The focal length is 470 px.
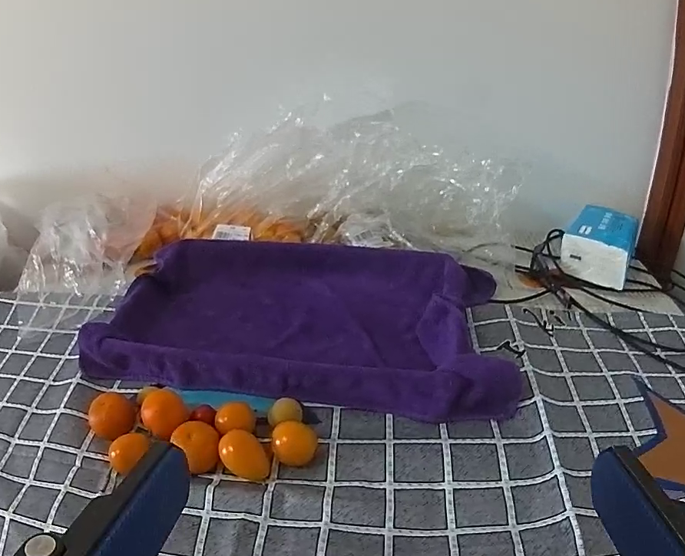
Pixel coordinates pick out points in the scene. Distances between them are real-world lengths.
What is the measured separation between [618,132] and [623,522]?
0.685 metres

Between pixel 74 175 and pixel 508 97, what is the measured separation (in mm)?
679

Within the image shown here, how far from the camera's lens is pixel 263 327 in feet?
1.539

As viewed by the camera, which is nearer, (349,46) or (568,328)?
(568,328)

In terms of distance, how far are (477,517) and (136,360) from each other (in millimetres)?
315

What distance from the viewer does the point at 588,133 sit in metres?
0.606

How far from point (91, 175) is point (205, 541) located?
0.619 metres

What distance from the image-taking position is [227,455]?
1.028 ft

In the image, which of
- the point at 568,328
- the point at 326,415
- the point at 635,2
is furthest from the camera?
the point at 635,2

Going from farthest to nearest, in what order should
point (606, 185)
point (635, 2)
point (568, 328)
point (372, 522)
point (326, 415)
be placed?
1. point (606, 185)
2. point (635, 2)
3. point (568, 328)
4. point (326, 415)
5. point (372, 522)

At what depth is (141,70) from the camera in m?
0.598

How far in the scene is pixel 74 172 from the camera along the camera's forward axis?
0.676 meters

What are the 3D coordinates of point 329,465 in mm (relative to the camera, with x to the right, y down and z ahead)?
(-11, 138, 329)

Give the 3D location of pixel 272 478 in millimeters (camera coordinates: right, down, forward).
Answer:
(-54, 145, 321)

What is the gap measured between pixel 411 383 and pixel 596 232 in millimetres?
348

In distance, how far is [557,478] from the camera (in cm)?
29.1

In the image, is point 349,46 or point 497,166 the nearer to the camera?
point 497,166

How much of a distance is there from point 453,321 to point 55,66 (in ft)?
2.270

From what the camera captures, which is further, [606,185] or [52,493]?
[606,185]

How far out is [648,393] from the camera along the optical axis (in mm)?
363

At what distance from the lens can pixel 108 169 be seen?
0.674 m

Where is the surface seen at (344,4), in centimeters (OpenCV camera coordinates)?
(-0.6, -36.1, 55.0)

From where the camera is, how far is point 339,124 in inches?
24.45
